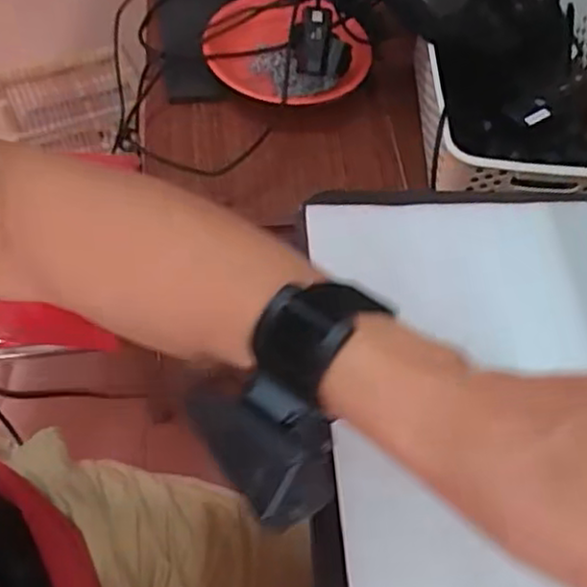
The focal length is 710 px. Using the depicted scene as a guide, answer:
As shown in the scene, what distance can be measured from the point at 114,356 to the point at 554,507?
0.981m

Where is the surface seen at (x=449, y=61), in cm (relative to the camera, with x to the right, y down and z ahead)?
(15.8, -23.5, 72.0)

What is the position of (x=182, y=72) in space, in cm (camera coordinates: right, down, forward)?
(-12.8, -25.3, 81.3)

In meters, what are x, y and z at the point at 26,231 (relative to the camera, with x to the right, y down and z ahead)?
(-0.119, -0.028, 0.316)

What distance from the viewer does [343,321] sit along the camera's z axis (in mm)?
266

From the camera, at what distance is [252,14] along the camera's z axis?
82.6 centimetres

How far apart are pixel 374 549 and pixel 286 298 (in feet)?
0.476

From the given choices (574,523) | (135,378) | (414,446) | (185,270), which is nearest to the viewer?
(574,523)

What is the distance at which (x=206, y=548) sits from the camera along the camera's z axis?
504 mm

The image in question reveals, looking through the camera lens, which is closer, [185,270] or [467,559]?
[185,270]

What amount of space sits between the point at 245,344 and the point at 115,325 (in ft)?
0.268

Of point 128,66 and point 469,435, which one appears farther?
point 128,66

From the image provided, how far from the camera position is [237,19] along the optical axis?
82.8 cm

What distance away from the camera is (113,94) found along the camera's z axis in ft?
3.564

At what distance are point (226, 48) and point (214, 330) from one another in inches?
23.85

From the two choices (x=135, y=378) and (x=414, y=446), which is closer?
(x=414, y=446)

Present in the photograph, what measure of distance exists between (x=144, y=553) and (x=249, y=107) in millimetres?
501

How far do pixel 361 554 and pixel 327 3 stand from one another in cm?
64.7

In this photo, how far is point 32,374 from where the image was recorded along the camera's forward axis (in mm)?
1120

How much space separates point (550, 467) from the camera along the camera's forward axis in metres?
0.220

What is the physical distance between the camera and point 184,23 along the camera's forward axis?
0.948m

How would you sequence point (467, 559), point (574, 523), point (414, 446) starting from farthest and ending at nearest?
point (467, 559), point (414, 446), point (574, 523)

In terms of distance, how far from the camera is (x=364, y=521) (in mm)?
345
